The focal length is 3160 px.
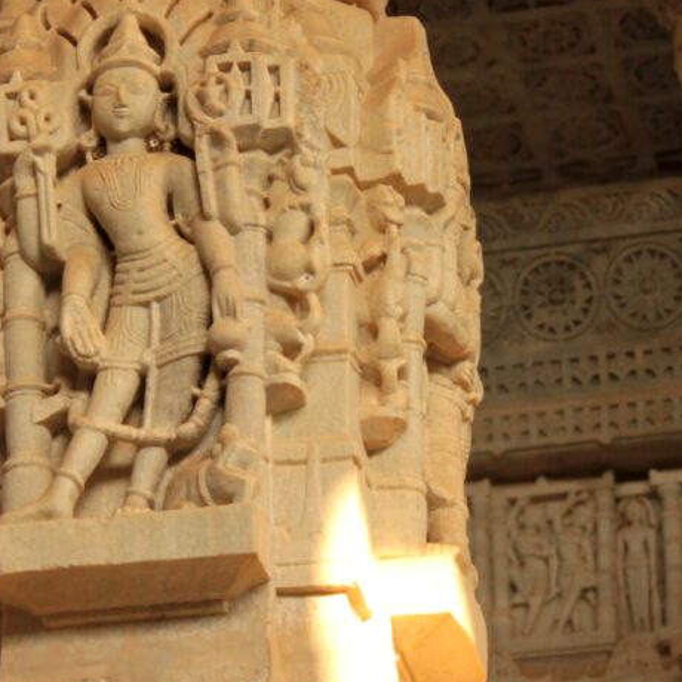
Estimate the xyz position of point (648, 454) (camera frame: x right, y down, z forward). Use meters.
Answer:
(1.25, 0.46, 12.84)

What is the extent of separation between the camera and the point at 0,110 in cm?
789

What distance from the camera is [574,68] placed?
17.3 m

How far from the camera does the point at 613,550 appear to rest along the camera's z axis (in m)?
12.7

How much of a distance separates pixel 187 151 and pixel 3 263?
1.75 feet

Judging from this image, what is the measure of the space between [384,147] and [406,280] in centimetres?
36

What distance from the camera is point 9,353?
7.66 meters

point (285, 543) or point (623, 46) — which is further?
point (623, 46)

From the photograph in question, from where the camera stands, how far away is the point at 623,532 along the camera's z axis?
12734mm

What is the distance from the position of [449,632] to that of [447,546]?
0.79 ft

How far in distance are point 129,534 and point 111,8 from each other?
1530 millimetres

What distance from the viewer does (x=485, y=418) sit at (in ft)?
42.4

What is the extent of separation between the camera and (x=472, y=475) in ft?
42.5

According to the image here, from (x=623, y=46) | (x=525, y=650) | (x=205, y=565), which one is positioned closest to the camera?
(x=205, y=565)

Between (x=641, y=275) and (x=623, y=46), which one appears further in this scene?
(x=623, y=46)

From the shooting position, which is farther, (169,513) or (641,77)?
(641,77)

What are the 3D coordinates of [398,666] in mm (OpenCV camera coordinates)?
(139, 796, 7711)

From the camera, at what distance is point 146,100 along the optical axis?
309 inches

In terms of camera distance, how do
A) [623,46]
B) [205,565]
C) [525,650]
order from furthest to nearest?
[623,46], [525,650], [205,565]

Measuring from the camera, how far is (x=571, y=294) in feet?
43.5

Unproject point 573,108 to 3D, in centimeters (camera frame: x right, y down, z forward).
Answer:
(129, -129, 1757)

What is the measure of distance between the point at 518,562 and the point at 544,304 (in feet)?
3.86

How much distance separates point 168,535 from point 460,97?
1056 cm
